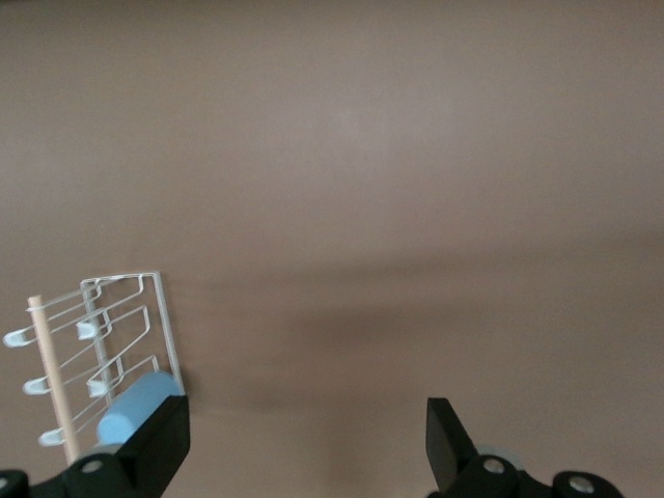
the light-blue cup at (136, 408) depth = 55.2 cm
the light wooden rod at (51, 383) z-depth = 50.3 cm
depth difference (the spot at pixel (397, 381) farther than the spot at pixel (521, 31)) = 10.8 cm
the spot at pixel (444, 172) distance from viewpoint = 57.7 cm
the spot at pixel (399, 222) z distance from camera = 59.6 cm
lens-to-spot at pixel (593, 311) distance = 59.1 cm
